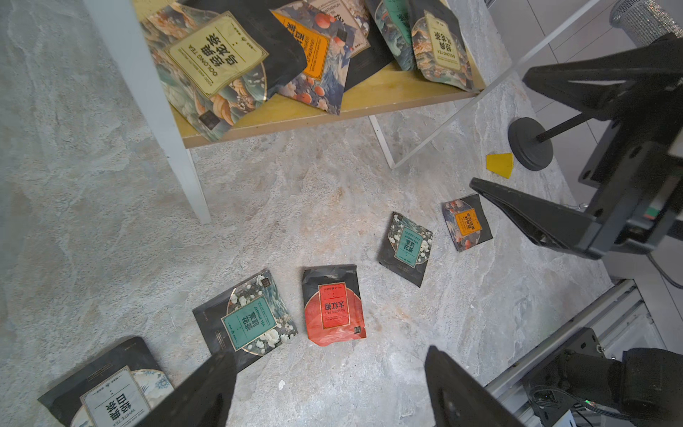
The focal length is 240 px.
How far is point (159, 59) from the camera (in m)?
0.138
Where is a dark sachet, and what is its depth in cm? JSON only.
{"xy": [406, 241], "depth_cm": 35.4}
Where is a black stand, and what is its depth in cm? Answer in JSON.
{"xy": [527, 135], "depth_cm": 48.9}
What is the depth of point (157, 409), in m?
0.064
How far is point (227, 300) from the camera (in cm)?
26.5
